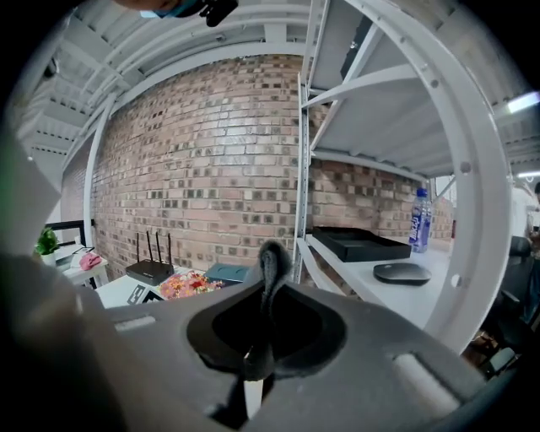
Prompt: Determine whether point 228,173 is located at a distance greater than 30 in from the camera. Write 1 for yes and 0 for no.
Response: 0

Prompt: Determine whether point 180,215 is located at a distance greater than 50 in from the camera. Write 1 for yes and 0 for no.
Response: 0

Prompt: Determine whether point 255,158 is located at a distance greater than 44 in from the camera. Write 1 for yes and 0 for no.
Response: 0

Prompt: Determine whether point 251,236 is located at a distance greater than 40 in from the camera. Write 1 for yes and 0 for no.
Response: 0

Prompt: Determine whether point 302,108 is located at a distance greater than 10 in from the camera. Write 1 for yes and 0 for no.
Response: 1

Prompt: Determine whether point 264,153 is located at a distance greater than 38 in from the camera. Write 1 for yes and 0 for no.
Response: 0

